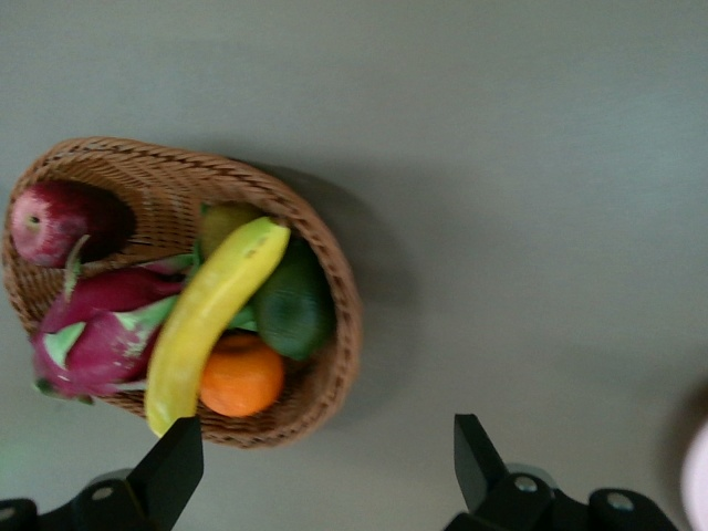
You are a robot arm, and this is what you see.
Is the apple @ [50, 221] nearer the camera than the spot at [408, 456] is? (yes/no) yes
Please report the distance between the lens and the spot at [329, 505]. 433 millimetres
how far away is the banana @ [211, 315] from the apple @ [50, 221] 152 millimetres
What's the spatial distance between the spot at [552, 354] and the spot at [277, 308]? 218 millimetres
